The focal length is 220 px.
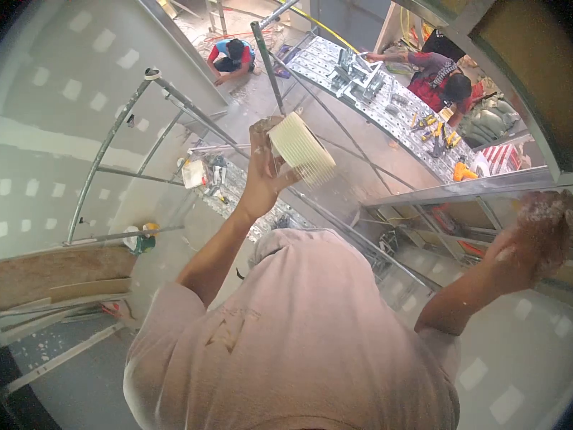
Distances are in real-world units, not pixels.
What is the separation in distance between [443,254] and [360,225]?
1.17 metres

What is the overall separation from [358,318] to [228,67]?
267.8 centimetres

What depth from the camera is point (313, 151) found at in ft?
1.00

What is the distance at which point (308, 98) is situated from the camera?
7.200ft

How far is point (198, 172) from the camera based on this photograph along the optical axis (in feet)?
4.98

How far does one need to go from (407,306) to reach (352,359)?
1497 mm

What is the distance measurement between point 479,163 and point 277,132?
143.5cm

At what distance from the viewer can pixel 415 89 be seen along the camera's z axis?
1215 mm

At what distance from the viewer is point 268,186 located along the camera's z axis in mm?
319

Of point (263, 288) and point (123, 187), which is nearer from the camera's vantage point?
point (263, 288)

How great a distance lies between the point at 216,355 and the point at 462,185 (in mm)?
1225

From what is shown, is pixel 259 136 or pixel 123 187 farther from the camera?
pixel 123 187

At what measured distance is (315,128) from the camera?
7.340 ft

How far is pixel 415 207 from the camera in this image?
113.8cm

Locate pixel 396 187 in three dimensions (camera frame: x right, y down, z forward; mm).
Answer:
(1061, -270, 1932)

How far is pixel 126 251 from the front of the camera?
2259mm

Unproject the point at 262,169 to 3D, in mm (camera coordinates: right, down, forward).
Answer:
(-36, -70, 332)

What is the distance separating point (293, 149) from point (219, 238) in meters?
0.20

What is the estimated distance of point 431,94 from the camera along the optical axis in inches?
43.89

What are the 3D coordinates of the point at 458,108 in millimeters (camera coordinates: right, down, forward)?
(1243, -780, 1086)
